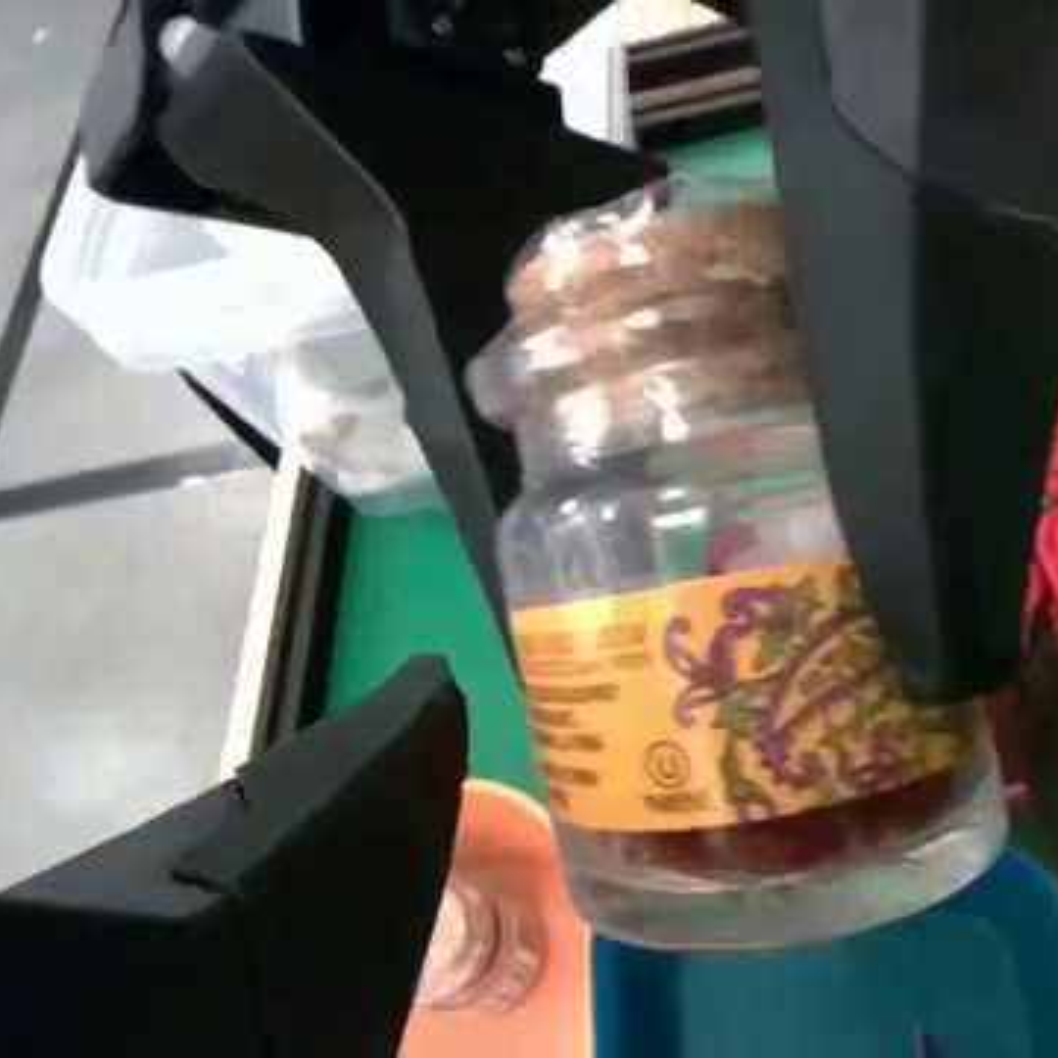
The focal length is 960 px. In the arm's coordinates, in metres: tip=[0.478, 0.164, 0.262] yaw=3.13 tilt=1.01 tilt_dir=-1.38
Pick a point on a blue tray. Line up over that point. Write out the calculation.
Blue tray: at (968, 971)
Where the gripper would land: (740, 707)
Error right in the picture ≈ 0.018 m
Error up in the picture ≈ 0.018 m, ignoring height (the point only appears below the landing spot because of the viewpoint)
Picture right, in the arm's axes = (cos(yaw), sin(yaw)) = (cos(3.13), sin(3.13)) = (-1.000, 0.012)
Picture up, in the arm's axes = (-sin(yaw), cos(yaw)) = (-0.012, -1.000)
Move = error right × picture right + error up × picture up = 0.018 × (-1.000, 0.012) + 0.018 × (-0.012, -1.000) = (-0.018, -0.018) m
Target = tip + move = (0.478, 0.164) + (-0.018, -0.018) = (0.460, 0.146) m
Distance to move = √((-0.018)² + (-0.018)²) = 0.025 m
Lined up before the move (within 0.02 m)? 0.025 ≥ 0.02, so no
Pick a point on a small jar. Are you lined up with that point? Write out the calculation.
Small jar: at (777, 797)
Where the gripper would land: (740, 707)
Error right in the picture ≈ 0.006 m
Error up in the picture ≈ -0.017 m
Picture right, in the arm's axes = (cos(yaw), sin(yaw)) = (cos(3.13), sin(3.13)) = (-1.000, 0.012)
Picture up, in the arm's axes = (-sin(yaw), cos(yaw)) = (-0.012, -1.000)
Move = error right × picture right + error up × picture up = 0.006 × (-1.000, 0.012) + (-0.017) × (-0.012, -1.000) = (-0.006, 0.017) m
Target = tip + move = (0.478, 0.164) + (-0.006, 0.017) = (0.472, 0.181) m
Distance to move = √((-0.006)² + 0.017²) = 0.018 m
Lined up (within 0.02 m)? 0.018 < 0.02, so yes
